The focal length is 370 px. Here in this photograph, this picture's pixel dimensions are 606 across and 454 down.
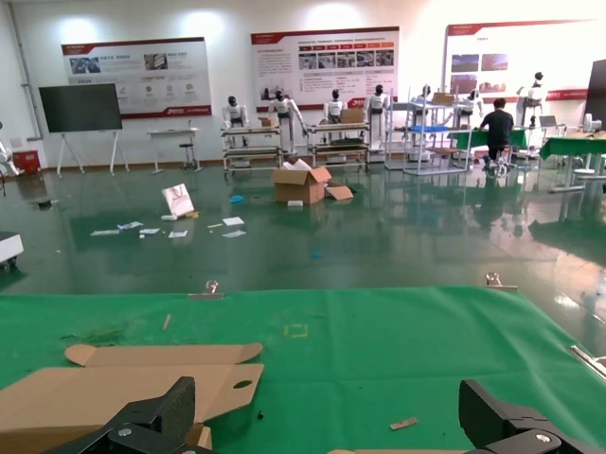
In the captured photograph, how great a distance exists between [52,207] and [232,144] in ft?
9.938

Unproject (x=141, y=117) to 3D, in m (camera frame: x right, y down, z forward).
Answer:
(-3.002, -2.053, 6.773)

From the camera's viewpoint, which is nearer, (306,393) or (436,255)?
(306,393)

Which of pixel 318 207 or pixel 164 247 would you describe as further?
pixel 318 207

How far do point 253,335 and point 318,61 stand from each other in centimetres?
685.1

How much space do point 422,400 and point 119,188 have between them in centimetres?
581.1

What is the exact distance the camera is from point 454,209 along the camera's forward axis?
13.582 feet

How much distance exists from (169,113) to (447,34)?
5135 millimetres

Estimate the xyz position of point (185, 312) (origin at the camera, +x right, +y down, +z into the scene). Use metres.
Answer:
(-0.228, 0.158, 0.703)

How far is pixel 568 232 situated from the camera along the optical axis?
336.0 centimetres

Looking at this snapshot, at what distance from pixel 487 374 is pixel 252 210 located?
3.861 metres

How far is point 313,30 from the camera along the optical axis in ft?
21.343

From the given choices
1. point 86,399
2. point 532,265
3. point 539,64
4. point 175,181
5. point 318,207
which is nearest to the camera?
point 86,399

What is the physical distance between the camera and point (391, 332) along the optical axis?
2.024ft

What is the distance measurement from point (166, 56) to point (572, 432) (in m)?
7.489

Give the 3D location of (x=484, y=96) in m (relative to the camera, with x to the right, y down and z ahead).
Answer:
(3.201, -2.369, 6.574)

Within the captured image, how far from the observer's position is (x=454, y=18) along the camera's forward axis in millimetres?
6370

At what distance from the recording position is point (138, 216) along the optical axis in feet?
13.464

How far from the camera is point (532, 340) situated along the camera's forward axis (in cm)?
57.5

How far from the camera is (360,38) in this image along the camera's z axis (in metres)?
6.525

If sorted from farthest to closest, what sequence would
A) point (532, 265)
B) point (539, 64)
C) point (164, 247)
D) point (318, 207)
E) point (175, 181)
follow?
1. point (539, 64)
2. point (175, 181)
3. point (318, 207)
4. point (164, 247)
5. point (532, 265)

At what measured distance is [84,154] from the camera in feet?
22.474
